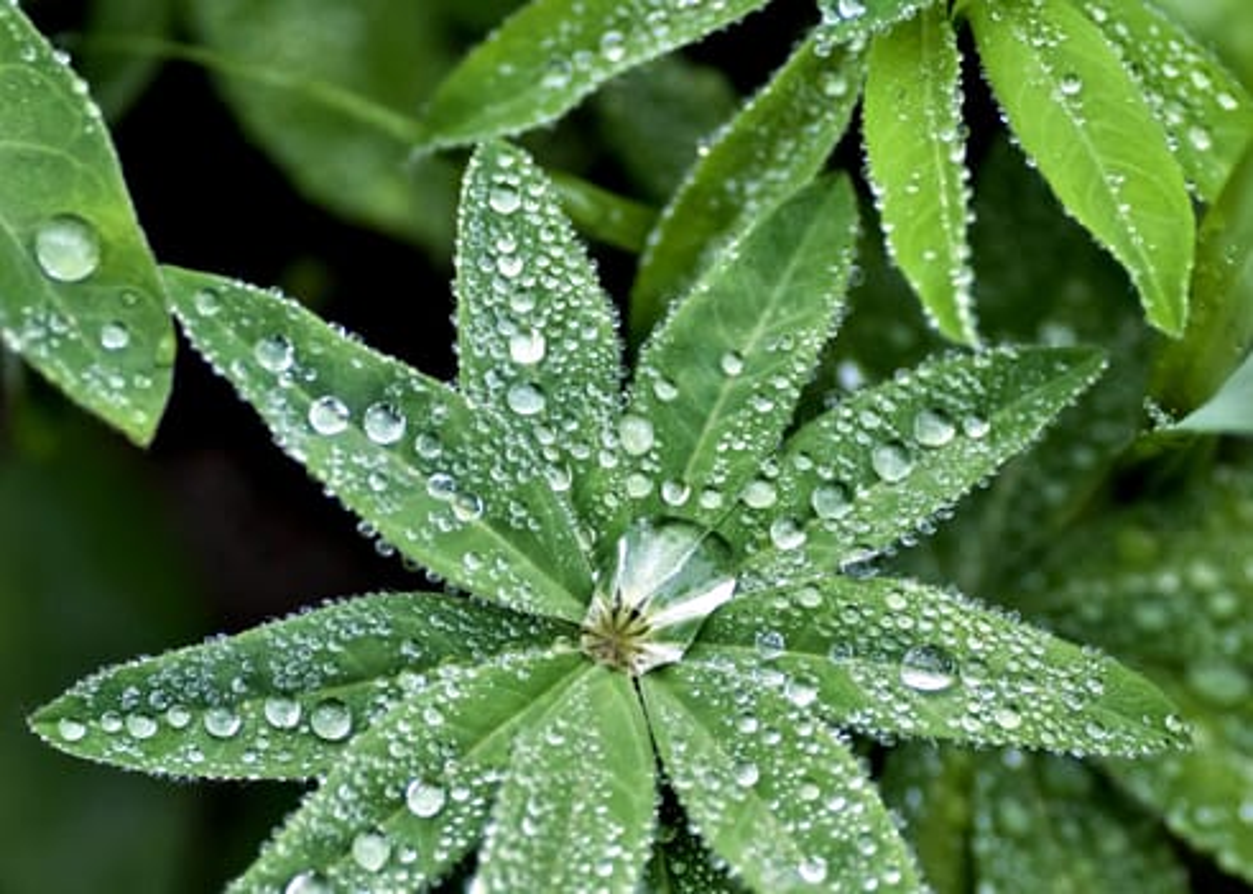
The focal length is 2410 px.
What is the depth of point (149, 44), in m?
0.242
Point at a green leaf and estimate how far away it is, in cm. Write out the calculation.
Position in the image: (276, 685)
Edges: (57, 747), (562, 629)
Size in the image = √((562 - 57)² + (747 - 629)²) = 519 px
Real size ≈ 3.8 cm
Distance from the camera = focal length × real size / size in the image = 2410 × 3.8 / 519 = 17.6 cm
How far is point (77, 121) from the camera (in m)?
0.176
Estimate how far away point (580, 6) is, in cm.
20.6
